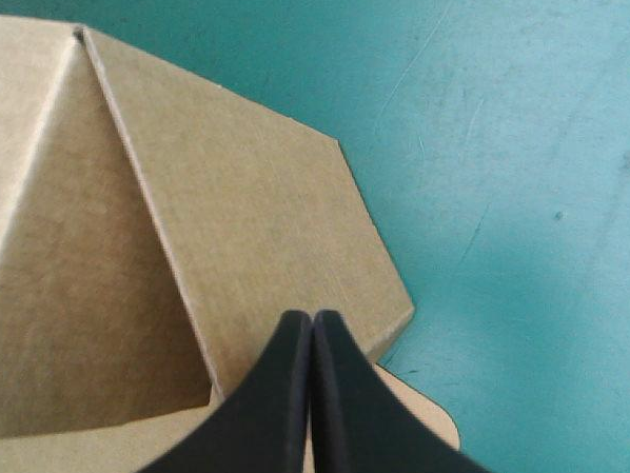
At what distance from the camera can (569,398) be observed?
0.255 m

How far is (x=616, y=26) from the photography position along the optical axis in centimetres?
24.2

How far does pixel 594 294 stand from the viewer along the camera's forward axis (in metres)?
0.250

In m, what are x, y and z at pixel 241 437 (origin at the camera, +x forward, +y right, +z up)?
(0.072, -0.010, -0.027)

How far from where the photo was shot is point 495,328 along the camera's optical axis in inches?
10.44

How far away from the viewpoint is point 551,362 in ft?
0.844

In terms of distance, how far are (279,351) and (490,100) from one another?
0.688 ft

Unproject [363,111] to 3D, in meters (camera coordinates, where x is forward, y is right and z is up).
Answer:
(0.284, 0.027, 0.069)

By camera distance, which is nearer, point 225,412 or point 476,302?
point 225,412

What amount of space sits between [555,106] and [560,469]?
173mm

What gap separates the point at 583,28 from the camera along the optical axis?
0.247 m

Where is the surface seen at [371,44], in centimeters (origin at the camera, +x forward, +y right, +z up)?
(28.1, 3.1, 10.5)

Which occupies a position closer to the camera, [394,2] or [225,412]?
[225,412]

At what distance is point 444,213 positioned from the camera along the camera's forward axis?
0.272 meters

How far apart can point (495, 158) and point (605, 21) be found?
79 millimetres

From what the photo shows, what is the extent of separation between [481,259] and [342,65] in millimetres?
129

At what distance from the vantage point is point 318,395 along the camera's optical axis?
0.094 metres

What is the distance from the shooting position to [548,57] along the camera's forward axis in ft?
0.828

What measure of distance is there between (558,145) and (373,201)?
0.094 meters
